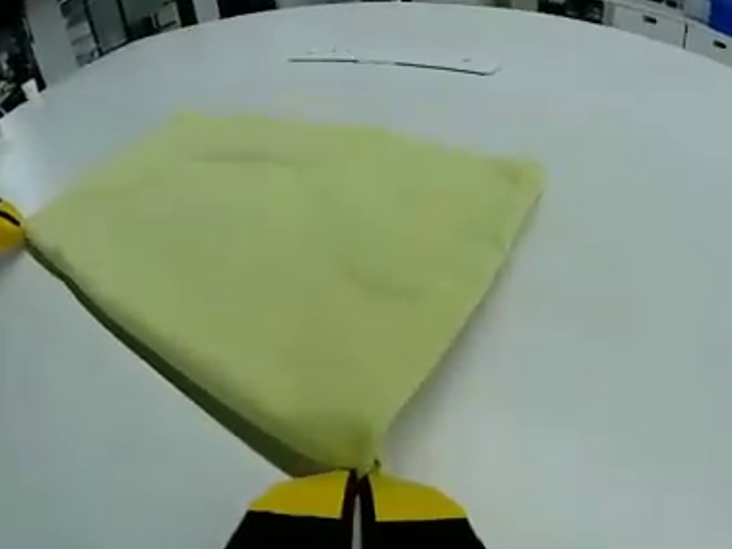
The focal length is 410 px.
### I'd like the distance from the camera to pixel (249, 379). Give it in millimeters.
Around 150 mm.

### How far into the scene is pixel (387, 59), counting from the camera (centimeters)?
Around 46.7 cm.

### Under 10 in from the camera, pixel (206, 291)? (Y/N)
Y.

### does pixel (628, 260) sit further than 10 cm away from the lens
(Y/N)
Y.

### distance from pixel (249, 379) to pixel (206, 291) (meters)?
Around 0.058 m.

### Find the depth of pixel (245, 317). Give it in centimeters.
Around 17.3 cm.

